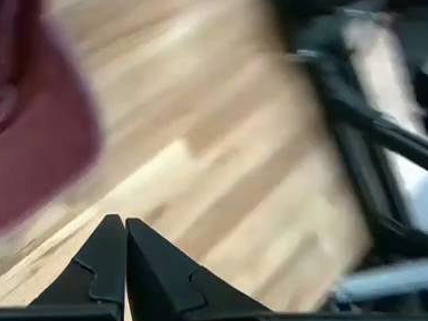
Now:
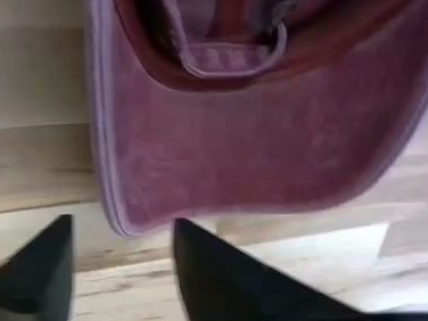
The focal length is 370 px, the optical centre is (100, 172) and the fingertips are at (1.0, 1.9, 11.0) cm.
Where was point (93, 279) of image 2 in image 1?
[9, 278]
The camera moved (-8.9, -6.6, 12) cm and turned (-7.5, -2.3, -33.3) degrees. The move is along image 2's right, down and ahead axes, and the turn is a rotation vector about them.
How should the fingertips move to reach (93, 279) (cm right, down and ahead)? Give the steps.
Same point in image 1: (9, 278)
Lens distortion: small
With the camera's turn undone = (9, 278) rotated by (7.5, 2.3, 33.3) degrees = (-3, 168)
Shift in y = 168 - 279 = -111 px
Pixels from centre = 168 - 172 = -4 px
Depth = (focal length · move down - pixels from centre · move ahead) / shift = (370 · (-6.6) - (-4) · 12) / (-111) = (-2442 - (-48)) / (-111) = -2394 / (-111) = 21.6 cm
Right of the camera = (x - centre x) · depth / focal length = (93 - 100) · 21.6 / 370 = -0.4 cm
Down from the camera = (y - centre y) · depth / focal length = (279 - 172) · 21.6 / 370 = 6.2 cm
Offset = (right, down, depth) - fingertips = (-0.4, 6.2, 21.6) - (1.0, 1.9, 11.0) = (-1.4, 4.3, 10.6) cm
Between the fingers? no
